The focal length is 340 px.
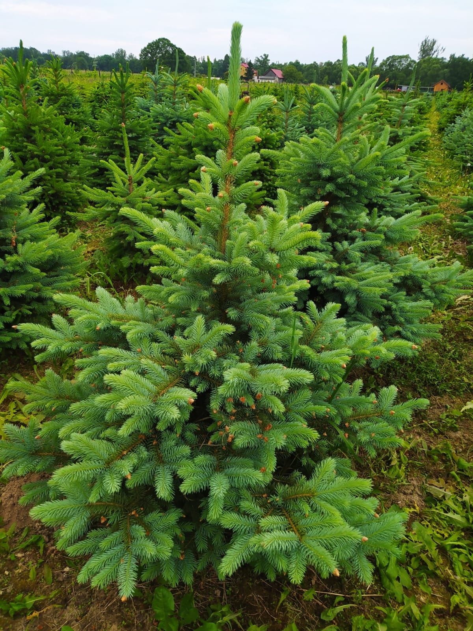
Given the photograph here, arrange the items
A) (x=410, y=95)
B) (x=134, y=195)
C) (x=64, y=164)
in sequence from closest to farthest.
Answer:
(x=134, y=195), (x=64, y=164), (x=410, y=95)

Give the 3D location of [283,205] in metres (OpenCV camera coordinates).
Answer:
(0.30, -0.70, 2.13)

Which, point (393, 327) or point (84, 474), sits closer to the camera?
point (84, 474)

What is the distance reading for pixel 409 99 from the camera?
6848 millimetres

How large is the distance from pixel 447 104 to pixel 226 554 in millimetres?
19026

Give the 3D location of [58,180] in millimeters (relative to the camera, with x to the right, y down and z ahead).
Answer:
(-2598, -1960, 4895)

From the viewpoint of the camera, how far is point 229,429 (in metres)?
1.70

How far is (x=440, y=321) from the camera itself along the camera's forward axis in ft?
14.1

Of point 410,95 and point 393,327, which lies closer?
point 393,327

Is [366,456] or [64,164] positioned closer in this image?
[366,456]

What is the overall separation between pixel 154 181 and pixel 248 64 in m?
9.55

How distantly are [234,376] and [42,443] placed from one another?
1.37m

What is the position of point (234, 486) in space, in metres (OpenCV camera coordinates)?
(-0.01, 0.87, 1.71)

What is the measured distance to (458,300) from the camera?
181 inches

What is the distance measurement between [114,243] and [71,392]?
264cm

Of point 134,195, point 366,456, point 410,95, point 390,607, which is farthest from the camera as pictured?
point 410,95

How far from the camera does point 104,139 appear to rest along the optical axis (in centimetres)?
539

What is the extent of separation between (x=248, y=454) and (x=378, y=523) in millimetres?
760

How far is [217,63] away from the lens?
44.0 m

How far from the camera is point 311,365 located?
80.9 inches

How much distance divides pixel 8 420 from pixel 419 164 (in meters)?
7.52

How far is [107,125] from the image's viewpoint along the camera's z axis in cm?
526

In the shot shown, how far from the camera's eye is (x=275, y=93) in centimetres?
1614
